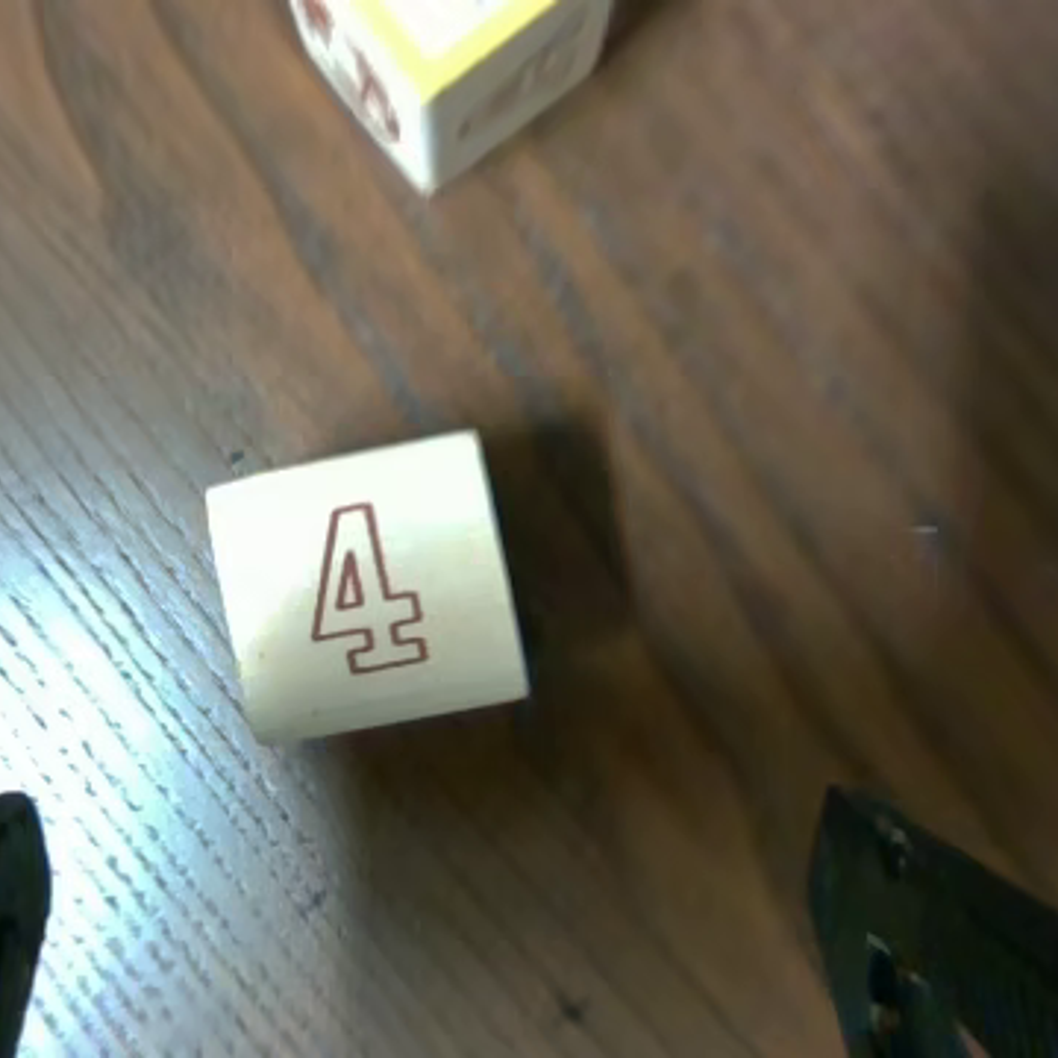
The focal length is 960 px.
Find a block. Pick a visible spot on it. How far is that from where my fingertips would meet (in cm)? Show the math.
Where the fingertips would meet: at (409, 875), depth: about 9.5 cm
Block: at (365, 589), depth: about 10.1 cm
Forward = object depth - fingertip depth = 10.1 - 9.5 = 0.6 cm
Right of the fingertips: about -0.5 cm
Down from the fingertips: about -2.8 cm
Straight-line distance = sqrt(forward^2 + right^2 + down^2) = sqrt(0.6^2 + (-0.5)^2 + (-2.8)^2) = 2.9 cm
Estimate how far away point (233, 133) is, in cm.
13.4
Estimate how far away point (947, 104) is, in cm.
12.9
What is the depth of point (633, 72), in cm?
13.1
